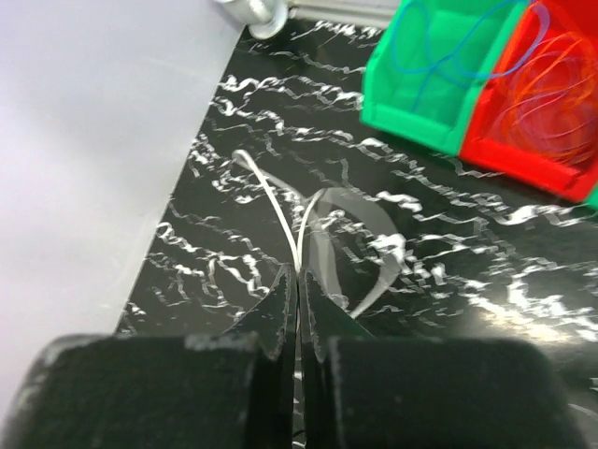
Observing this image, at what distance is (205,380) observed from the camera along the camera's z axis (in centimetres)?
3.8

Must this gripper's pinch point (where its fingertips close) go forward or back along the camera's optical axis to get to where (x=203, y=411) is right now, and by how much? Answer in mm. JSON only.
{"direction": "back", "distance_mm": 113}

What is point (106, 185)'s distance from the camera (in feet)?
1.598

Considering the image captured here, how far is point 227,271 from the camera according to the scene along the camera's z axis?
518 millimetres

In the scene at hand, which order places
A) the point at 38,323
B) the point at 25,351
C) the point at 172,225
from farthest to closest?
the point at 172,225 > the point at 38,323 > the point at 25,351

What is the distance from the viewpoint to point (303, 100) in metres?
0.513

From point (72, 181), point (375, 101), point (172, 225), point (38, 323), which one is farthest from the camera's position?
point (172, 225)

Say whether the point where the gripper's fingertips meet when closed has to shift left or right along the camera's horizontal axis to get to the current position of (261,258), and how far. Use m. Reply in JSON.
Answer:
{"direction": "left", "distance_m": 0.055}

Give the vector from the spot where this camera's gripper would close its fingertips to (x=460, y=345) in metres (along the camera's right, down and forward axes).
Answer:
(0.017, -0.008, -0.115)

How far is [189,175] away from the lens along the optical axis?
1.897 feet

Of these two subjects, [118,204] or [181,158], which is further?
[181,158]

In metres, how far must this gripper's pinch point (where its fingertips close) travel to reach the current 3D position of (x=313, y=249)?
0.322

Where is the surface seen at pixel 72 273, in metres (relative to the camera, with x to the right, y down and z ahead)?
(-0.313, 0.061, 0.493)

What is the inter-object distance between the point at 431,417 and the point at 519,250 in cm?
40.4

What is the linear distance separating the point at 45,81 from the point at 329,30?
0.360 metres

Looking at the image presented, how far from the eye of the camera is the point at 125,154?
1.623ft

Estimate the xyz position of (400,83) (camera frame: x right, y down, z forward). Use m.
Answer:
(0.120, -0.178, 0.449)

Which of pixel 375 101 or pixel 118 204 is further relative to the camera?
pixel 118 204

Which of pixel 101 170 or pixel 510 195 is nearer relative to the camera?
pixel 510 195

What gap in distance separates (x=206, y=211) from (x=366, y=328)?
0.495 meters

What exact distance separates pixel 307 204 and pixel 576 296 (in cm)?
30.5

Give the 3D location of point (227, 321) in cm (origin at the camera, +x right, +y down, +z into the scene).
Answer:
(-10.4, 12.8, 50.5)

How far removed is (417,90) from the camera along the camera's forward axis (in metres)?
0.445

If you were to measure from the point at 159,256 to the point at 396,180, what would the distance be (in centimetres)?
38.0

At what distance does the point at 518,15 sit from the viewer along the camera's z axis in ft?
1.098

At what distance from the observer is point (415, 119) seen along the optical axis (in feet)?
1.294

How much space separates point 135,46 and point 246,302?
13.99 inches
